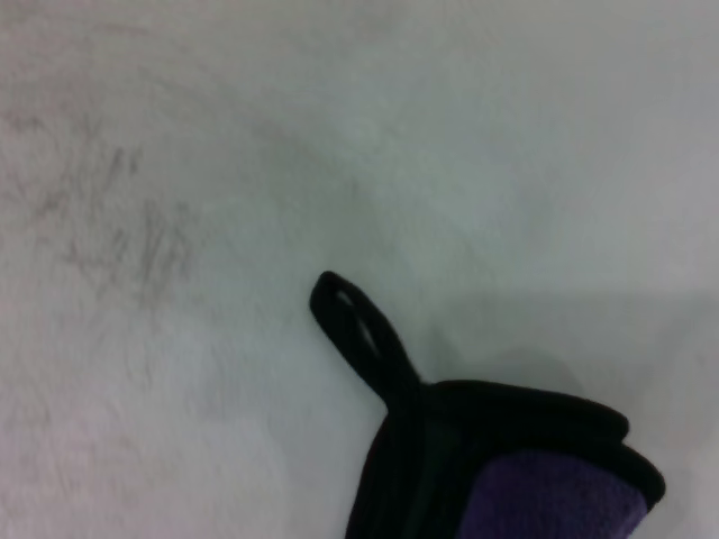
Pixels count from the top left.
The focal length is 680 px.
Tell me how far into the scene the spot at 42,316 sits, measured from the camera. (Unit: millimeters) around 195 millimeters
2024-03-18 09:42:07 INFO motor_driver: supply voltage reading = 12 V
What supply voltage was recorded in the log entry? 12 V
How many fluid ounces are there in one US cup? There are 8 US fluid ounces in one US cup.
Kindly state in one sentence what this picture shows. The picture shows part of a black-trimmed fabric item with a loop, lying on a scuffed, pale surface.
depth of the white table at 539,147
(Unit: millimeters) around 240 millimeters
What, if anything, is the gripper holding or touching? No gripper is visible.
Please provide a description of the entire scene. A pale, greyish-white surface with dark scuff marks fills most of the view. At the bottom, partly out of frame, is a fabric item with thick black edging, a hanging loop and a purple section. The image is somewhat blurry, and faint shadows fall across the surface.
